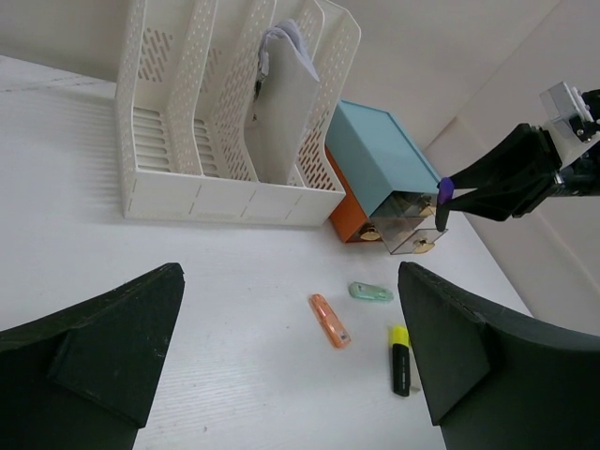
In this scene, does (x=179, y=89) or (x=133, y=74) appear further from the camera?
(x=179, y=89)

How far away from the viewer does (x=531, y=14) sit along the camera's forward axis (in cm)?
81.6

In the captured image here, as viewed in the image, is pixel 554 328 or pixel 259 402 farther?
pixel 259 402

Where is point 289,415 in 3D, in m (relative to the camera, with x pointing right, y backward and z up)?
(-0.016, -0.423, -0.215)

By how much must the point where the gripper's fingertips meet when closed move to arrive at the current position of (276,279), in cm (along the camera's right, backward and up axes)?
(-3.3, -38.8, -5.6)

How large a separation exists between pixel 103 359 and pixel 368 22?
2.563 ft

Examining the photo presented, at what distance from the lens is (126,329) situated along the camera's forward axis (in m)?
0.103

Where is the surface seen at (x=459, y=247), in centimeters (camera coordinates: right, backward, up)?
(36.8, -85.6, -4.1)

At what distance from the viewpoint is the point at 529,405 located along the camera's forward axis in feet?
0.211

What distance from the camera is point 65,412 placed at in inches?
3.02

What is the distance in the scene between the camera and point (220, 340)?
440 millimetres

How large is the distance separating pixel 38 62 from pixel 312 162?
0.480m

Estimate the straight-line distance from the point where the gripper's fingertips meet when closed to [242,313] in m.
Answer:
0.347

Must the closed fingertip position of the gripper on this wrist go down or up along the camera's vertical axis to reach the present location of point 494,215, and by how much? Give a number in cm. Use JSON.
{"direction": "up", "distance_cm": 3.5}

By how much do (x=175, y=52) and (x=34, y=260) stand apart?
37.3 centimetres

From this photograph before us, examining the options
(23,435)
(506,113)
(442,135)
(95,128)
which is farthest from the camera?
(442,135)

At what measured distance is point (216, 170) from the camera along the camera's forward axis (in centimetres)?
62.0

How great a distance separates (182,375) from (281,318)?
0.496 ft

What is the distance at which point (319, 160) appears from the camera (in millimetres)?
660

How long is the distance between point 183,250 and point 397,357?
0.343 m

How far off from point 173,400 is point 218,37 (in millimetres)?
516

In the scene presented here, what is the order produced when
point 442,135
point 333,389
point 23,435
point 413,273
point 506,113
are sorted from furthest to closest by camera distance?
point 442,135 > point 506,113 > point 333,389 > point 413,273 > point 23,435

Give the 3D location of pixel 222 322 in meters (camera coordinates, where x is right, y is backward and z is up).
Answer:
(-0.100, -0.456, -0.115)

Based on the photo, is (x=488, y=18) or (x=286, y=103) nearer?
(x=286, y=103)

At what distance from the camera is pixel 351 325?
0.551m

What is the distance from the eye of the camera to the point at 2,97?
509 millimetres

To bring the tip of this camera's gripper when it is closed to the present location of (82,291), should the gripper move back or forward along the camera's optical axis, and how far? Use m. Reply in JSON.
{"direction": "forward", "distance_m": 0.249}
